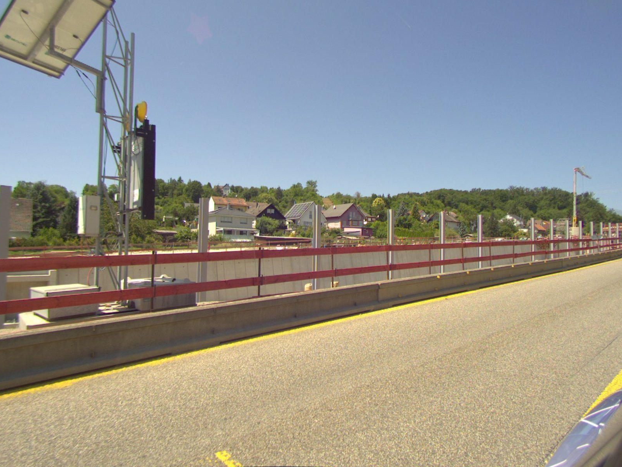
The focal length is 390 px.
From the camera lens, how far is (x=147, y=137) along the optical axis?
242 inches

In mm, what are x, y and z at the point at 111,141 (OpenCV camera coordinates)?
(-3398, -1494, 6308)

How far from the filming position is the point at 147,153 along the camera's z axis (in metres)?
6.15

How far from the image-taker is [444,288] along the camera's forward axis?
30.9 feet

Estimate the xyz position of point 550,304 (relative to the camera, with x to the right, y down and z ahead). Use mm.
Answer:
(4864, 1395, 8292)

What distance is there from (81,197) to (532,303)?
8754 mm

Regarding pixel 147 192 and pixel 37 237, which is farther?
pixel 37 237

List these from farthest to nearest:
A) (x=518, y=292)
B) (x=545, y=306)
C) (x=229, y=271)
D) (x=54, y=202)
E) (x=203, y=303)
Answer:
(x=54, y=202), (x=229, y=271), (x=203, y=303), (x=518, y=292), (x=545, y=306)

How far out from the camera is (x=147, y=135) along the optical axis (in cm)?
615

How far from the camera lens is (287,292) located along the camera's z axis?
41649 mm

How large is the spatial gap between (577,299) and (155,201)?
355 inches

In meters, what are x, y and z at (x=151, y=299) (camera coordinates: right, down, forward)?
(-13.29, 5.26, 31.11)

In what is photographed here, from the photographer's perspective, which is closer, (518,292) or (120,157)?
(120,157)

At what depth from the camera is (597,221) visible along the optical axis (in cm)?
4666

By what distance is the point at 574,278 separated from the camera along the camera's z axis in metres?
13.1

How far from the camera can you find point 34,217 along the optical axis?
6218cm

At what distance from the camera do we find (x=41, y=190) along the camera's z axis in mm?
63705

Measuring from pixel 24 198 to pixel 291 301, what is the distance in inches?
2164

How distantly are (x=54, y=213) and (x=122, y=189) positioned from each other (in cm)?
7259

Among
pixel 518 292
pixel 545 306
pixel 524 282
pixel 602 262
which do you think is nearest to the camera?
pixel 545 306

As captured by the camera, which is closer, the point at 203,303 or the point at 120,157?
the point at 120,157

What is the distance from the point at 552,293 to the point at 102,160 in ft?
33.7

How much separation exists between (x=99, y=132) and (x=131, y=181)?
0.99 m
